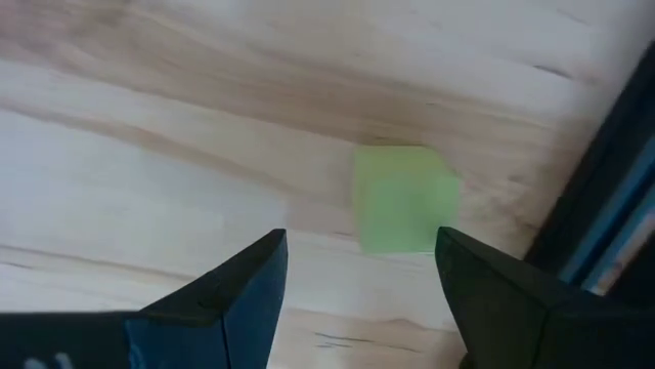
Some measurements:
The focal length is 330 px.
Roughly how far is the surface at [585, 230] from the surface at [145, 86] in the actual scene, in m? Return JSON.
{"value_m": 0.176}

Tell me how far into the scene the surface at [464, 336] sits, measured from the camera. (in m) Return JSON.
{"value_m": 0.088}

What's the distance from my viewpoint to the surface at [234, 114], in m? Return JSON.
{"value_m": 0.121}

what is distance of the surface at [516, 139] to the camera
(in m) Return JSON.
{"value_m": 0.129}

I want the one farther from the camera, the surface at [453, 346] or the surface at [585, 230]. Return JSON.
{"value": "surface at [453, 346]"}

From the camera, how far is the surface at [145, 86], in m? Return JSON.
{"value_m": 0.115}

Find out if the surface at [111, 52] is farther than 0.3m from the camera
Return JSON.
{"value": false}

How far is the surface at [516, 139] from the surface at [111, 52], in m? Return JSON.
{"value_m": 0.150}

